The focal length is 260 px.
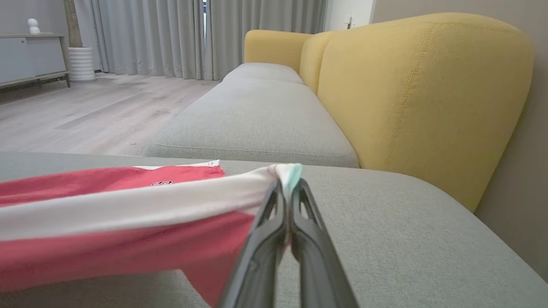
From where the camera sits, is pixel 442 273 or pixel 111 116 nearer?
pixel 442 273

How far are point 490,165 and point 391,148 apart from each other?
0.249 meters

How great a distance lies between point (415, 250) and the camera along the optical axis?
0.285m

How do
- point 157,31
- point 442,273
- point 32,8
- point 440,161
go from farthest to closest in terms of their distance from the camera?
1. point 157,31
2. point 32,8
3. point 440,161
4. point 442,273

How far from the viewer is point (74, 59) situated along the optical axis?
2780 mm

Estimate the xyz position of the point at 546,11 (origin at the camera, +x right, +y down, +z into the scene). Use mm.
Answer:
(598, -315, 524)

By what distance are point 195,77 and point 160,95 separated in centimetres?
119.5

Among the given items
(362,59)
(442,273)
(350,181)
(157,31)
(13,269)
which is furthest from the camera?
(157,31)

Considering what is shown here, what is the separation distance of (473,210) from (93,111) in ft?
7.666

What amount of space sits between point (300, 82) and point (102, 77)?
111.64 inches

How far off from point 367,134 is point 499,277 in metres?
0.467

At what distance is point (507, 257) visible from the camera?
295 millimetres

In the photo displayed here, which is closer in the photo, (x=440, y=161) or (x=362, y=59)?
(x=440, y=161)

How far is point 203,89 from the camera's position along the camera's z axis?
2.970m

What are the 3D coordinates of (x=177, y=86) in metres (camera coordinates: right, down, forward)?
(-1.100, -0.770, 3.043)

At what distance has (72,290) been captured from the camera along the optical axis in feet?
0.694

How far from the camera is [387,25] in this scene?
745 mm

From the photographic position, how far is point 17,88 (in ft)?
8.196

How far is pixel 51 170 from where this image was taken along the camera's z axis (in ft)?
1.315

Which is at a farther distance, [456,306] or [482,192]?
[482,192]

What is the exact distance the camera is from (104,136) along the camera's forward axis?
1.527 m

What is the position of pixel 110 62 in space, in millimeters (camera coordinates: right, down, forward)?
(-2188, -1219, 3571)

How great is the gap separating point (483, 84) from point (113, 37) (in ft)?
13.385
